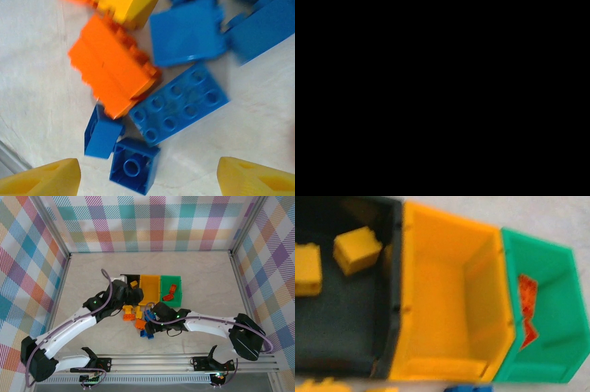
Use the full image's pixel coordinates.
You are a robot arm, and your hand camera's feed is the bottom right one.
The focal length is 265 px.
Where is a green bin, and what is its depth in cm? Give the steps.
Position in the image: (556, 319)
Opposite edges: (542, 382), (550, 242)
Span in the image = sqrt((550 - 542)**2 + (382 - 242)**2) = 140 px
Real span ~ 18.3 cm
Depth = focal length * real span / span in the image = 265 * 18.3 / 140 = 34.6 cm
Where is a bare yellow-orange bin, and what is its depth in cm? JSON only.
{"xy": [441, 305], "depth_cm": 34.1}
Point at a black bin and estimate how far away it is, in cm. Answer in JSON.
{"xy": [327, 325], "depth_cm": 27.9}
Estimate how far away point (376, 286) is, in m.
0.310
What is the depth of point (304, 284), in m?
0.261
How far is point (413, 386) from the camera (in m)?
0.299
